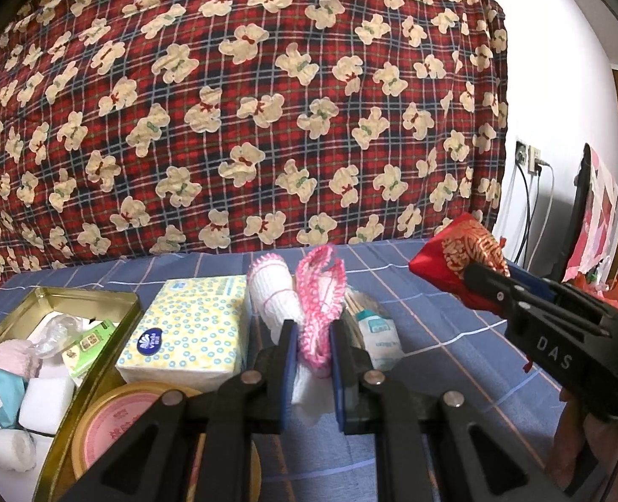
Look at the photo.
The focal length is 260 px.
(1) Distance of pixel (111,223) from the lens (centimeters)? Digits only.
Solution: 35
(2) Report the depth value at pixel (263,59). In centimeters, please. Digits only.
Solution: 32
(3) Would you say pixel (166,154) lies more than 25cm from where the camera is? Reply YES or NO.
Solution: YES
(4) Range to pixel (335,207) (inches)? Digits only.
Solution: 19
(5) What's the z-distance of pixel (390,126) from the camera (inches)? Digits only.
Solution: 17
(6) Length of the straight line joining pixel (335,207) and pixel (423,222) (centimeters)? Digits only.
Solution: 22
